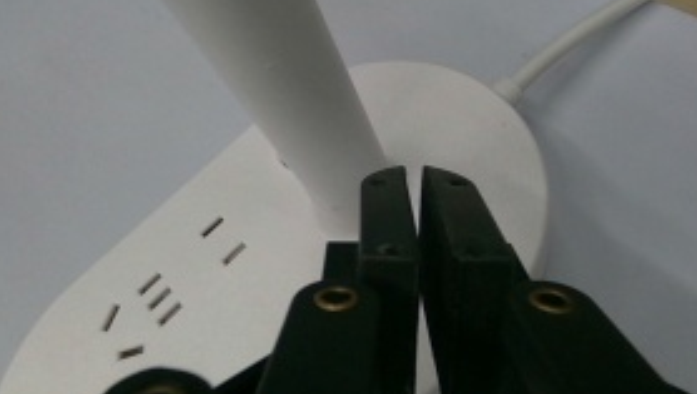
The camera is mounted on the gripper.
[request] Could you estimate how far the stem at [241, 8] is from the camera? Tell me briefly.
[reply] The range from the camera to the stem at [241, 8] is 8.3 cm.
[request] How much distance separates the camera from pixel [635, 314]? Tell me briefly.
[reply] The camera is separated from pixel [635, 314] by 14.9 cm.
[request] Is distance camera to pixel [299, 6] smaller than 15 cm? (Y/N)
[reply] Y.
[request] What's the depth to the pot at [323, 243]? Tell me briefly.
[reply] I can't see the pot here.
